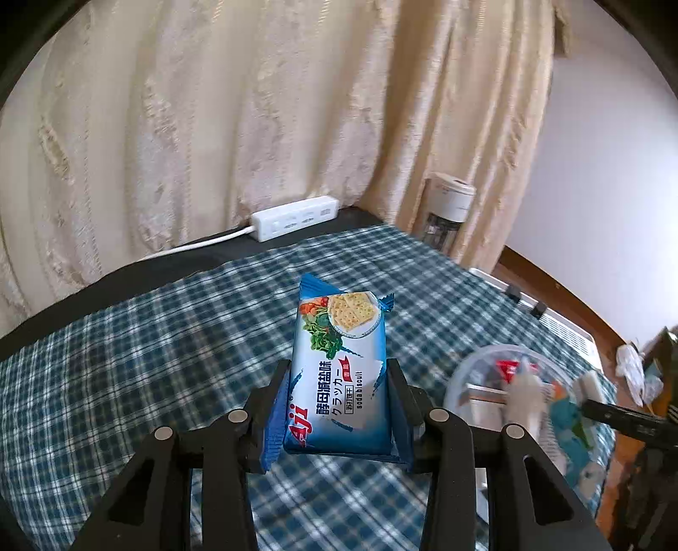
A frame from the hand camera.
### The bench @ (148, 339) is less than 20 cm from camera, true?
No

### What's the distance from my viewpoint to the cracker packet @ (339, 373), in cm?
Roughly 11.1 cm

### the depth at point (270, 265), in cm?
Roughly 37.3 cm

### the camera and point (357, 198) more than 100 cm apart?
No

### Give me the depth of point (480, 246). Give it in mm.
Roughly 1073 mm

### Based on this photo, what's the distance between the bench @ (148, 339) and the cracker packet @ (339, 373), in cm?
Roughly 25.2 cm

